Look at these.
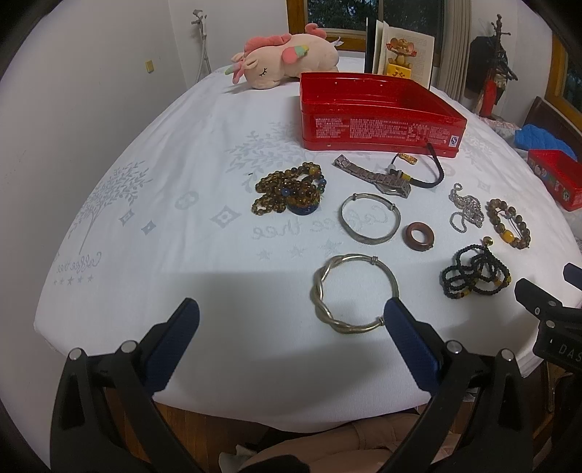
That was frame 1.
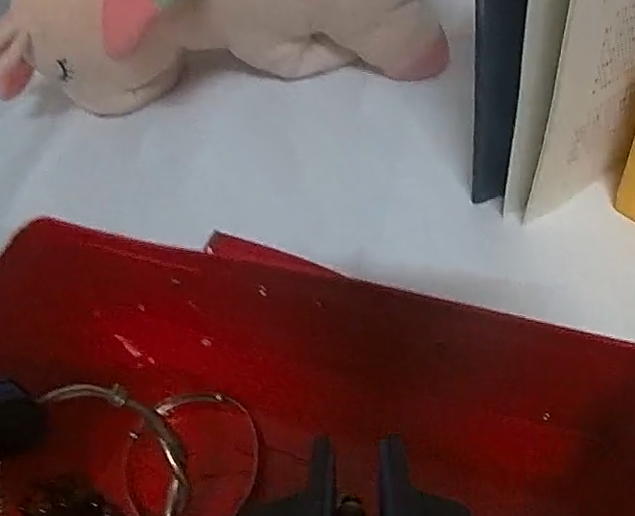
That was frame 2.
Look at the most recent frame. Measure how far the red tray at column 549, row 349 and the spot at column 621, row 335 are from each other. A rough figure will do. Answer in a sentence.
The red tray at column 549, row 349 and the spot at column 621, row 335 sit about 0.08 m from each other.
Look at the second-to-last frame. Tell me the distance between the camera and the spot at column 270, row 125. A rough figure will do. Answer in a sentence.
The spot at column 270, row 125 appears at a camera distance of 0.34 m.
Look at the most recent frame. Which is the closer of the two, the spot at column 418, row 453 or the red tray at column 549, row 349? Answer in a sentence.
Between the red tray at column 549, row 349 and the spot at column 418, row 453, the nearer to the camera turns out to be the red tray at column 549, row 349.
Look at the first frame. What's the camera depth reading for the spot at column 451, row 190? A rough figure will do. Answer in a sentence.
The range from the camera to the spot at column 451, row 190 is 0.22 m.
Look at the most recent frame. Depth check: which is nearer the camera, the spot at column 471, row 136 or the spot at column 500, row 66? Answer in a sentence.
From the camera's viewpoint, the closer of the spot at column 471, row 136 and the spot at column 500, row 66 is the spot at column 500, row 66.
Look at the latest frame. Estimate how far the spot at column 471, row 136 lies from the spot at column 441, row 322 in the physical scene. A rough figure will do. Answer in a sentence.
Measured in 3D, the distance from the spot at column 441, row 322 to the spot at column 471, row 136 is 0.17 m.
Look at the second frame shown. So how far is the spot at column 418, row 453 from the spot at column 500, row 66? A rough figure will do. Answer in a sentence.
Taking depth into account, the spot at column 418, row 453 and the spot at column 500, row 66 are 0.15 m apart.
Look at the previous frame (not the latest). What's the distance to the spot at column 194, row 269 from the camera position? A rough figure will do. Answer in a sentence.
The image puts the spot at column 194, row 269 at a depth of 0.19 m.
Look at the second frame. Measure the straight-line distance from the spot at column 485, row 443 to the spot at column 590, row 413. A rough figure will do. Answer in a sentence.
A string stretched from the spot at column 485, row 443 to the spot at column 590, row 413 would measure 0.04 m.
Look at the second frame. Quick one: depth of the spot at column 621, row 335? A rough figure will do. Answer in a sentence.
The spot at column 621, row 335 lies at roughly 0.22 m from the camera.
